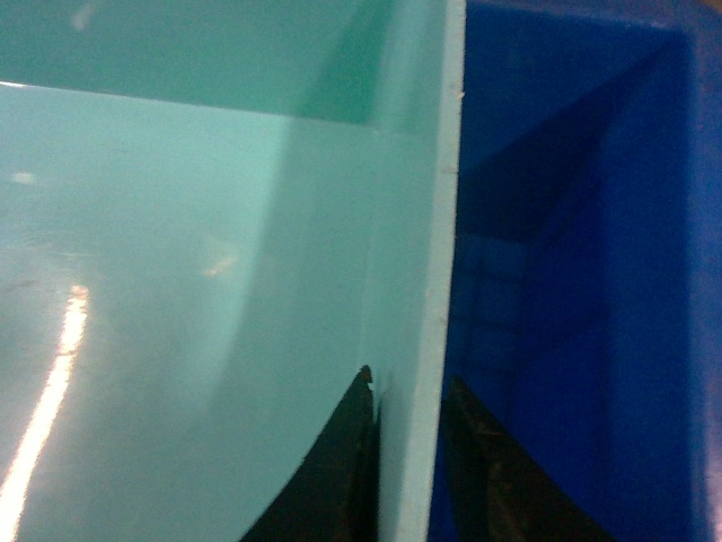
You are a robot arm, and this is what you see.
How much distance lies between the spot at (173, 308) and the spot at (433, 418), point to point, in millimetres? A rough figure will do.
130 millimetres
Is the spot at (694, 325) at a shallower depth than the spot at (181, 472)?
yes
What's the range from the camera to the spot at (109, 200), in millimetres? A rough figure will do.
177 millimetres
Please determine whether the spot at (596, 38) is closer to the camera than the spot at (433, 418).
no
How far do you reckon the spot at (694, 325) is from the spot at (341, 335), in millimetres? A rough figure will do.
106 millimetres
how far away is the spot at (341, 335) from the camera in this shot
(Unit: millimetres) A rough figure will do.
164 millimetres
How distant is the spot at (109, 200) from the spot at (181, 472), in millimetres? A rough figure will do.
107 millimetres
